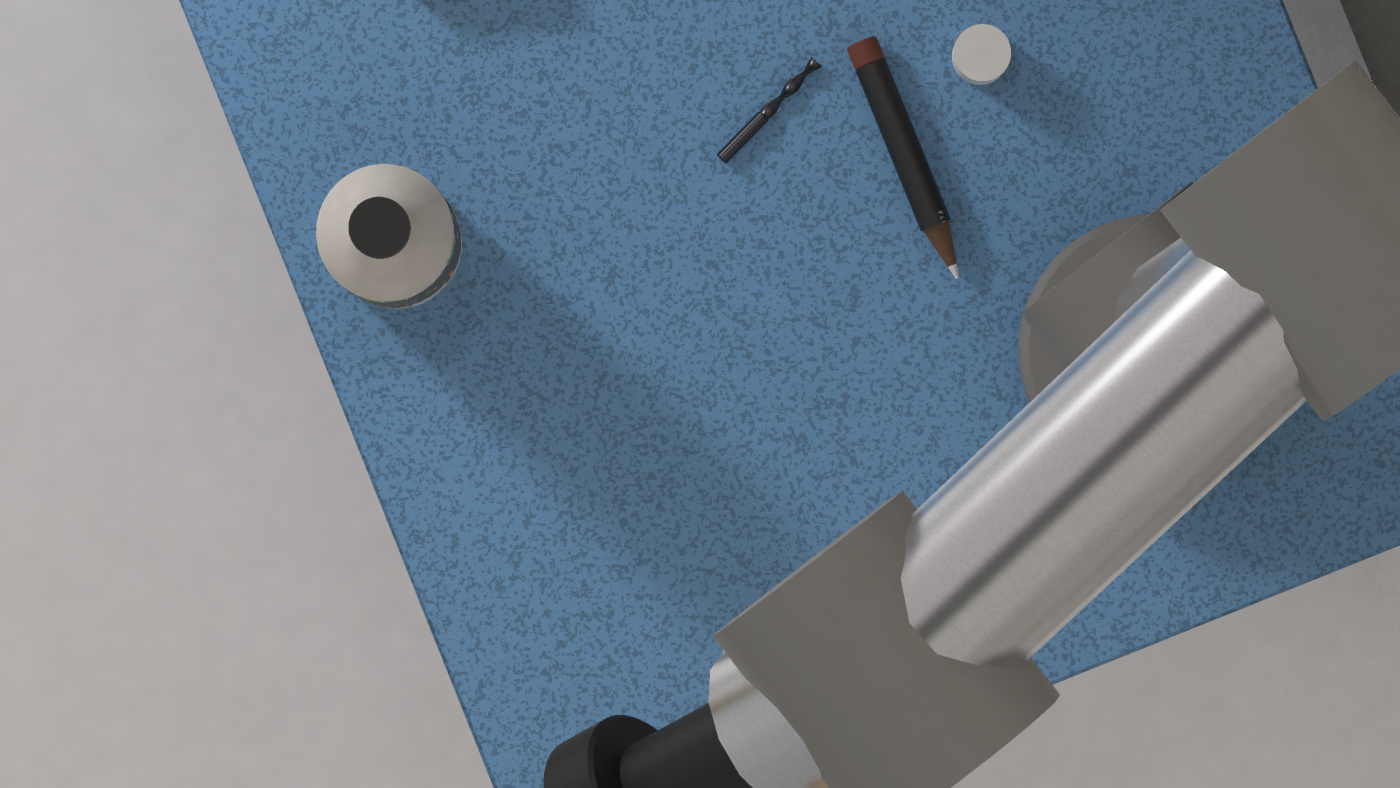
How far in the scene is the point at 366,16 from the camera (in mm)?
3118

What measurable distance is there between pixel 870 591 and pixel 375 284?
0.466m

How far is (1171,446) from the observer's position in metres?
2.573

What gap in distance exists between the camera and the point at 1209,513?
3112mm

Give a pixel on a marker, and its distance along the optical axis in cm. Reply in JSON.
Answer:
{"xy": [903, 147], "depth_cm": 309.9}

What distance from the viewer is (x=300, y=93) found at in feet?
10.226

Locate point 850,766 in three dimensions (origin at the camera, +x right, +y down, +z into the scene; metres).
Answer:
(0.065, 0.162, 2.626)

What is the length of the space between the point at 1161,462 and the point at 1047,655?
54.4 cm

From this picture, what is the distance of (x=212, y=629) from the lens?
3.988 m

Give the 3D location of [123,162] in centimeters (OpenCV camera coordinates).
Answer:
(-38.2, -15.3, 399.4)

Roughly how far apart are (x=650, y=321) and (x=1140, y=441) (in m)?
0.584

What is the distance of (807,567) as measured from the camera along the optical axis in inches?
102.72

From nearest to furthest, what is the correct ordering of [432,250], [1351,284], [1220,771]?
[1351,284]
[432,250]
[1220,771]

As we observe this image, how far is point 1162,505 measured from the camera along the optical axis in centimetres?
259.1

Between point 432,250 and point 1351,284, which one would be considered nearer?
point 1351,284

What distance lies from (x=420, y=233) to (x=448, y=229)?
0.024 m

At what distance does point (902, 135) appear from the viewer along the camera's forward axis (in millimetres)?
3099

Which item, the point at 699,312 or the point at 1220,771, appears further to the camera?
the point at 1220,771
